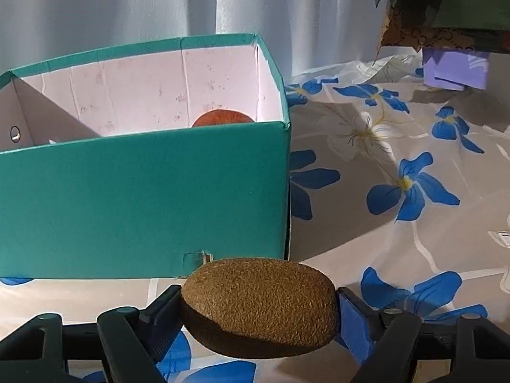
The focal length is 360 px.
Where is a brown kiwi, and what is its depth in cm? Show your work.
Position in the image: (261, 306)
Edges: (180, 308), (337, 308)
Size in the image = 337 - 180 = 157 px
Actual size ≈ 5.6 cm
Depth = focal length * actual size / size in the image = 360 * 5.6 / 157 = 12.8 cm
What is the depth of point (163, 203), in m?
0.19
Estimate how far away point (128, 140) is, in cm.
16.2
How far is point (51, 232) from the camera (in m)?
0.20
